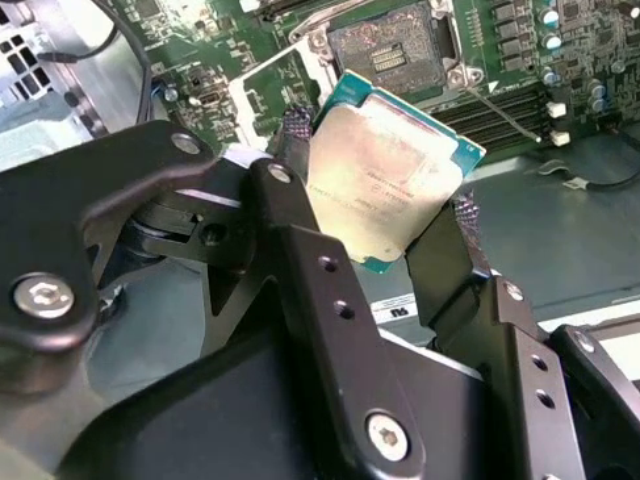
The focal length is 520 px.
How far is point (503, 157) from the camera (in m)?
0.342
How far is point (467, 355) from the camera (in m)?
0.109
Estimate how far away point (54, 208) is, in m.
0.073
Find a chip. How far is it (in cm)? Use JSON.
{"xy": [394, 175], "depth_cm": 14.2}
